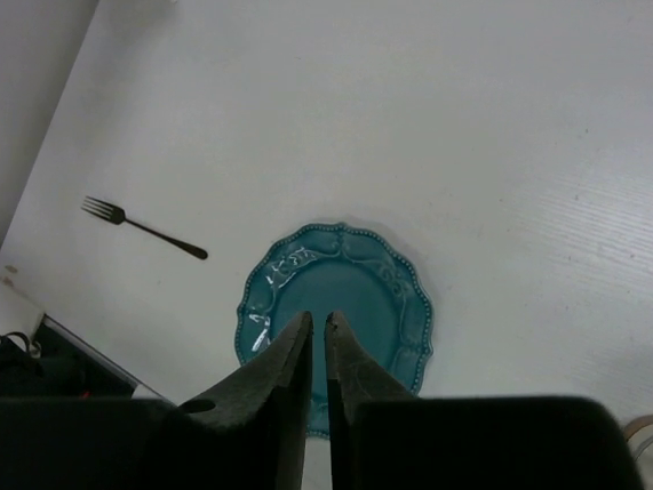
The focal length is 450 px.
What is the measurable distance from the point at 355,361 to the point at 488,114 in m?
0.374

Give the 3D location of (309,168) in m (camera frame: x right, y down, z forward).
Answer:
(-0.018, -0.081, 0.486)

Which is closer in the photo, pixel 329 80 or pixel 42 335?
pixel 329 80

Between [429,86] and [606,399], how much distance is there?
31.5 centimetres

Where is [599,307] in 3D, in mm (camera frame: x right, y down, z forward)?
(216, 50, 349)

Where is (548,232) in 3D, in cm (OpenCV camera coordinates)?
(18.6, -1.0, 37.4)

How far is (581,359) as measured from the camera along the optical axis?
349mm

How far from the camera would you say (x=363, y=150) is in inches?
18.15

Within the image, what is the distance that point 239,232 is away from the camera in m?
0.513

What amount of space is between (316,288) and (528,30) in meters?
0.311

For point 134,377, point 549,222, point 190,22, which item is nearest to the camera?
point 549,222

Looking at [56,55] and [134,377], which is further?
[56,55]

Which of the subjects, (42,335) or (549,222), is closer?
(549,222)

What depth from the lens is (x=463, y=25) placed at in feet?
1.441

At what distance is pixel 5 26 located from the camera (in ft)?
2.099

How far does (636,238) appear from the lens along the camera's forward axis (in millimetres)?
347

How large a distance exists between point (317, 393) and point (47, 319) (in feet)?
2.214

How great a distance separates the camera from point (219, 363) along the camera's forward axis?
0.495 meters

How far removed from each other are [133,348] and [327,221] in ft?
0.966

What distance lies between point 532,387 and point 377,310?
0.145 meters

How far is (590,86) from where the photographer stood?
38.1 centimetres

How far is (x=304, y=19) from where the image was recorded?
52.5cm

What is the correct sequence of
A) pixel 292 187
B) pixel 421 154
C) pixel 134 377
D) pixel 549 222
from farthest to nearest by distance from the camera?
pixel 134 377 → pixel 292 187 → pixel 421 154 → pixel 549 222
